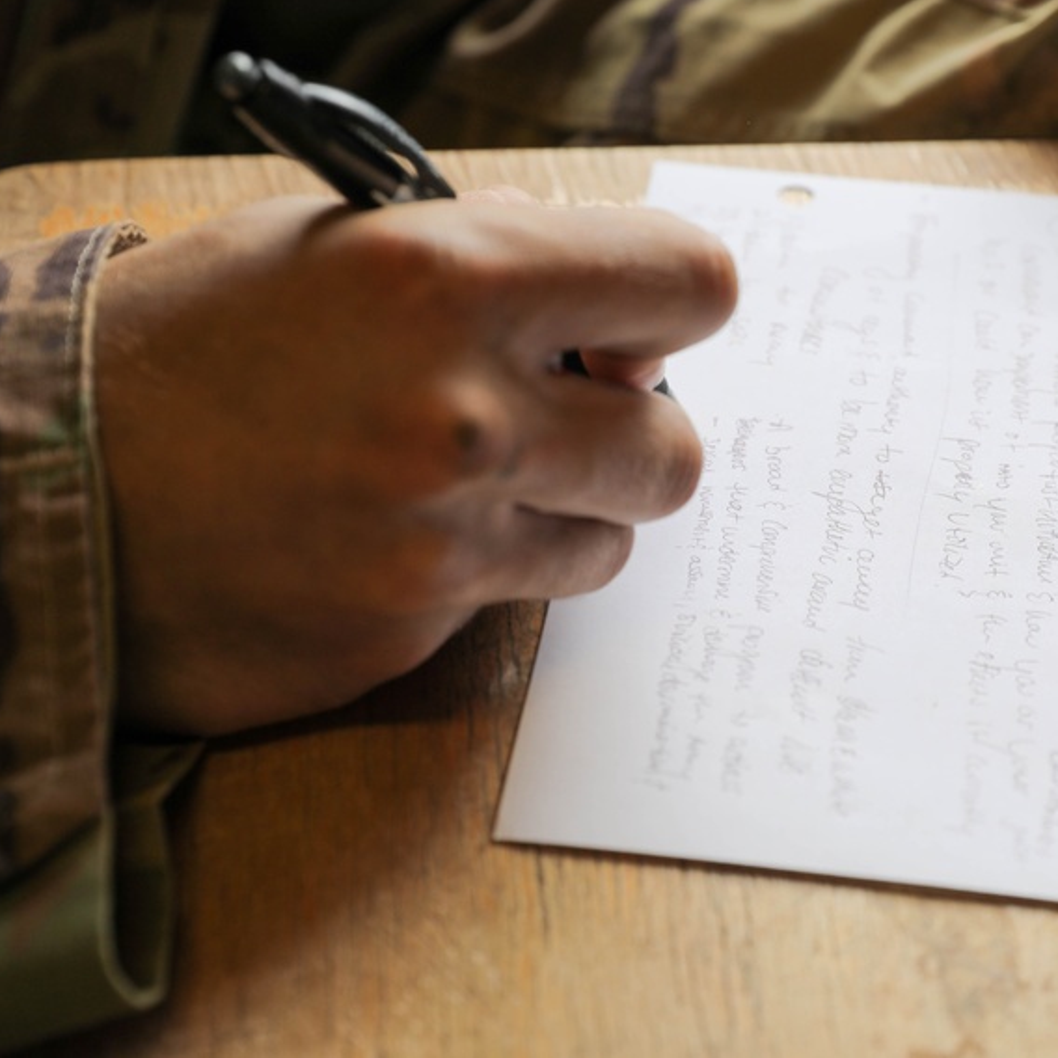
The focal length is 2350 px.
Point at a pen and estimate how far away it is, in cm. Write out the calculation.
Pixel: (339, 142)
Edge pixels: (220, 60), (667, 384)
Size in pixels = sqrt((667 - 220)^2 + (384 - 60)^2) = 552 px
Real size ≈ 11.5 cm
Distance from the camera = focal length * real size / size in pixels = 2350 * 11.5 / 552 = 49.0 cm
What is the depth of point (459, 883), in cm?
48.4
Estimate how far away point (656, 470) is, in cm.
51.5
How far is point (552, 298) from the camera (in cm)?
48.8
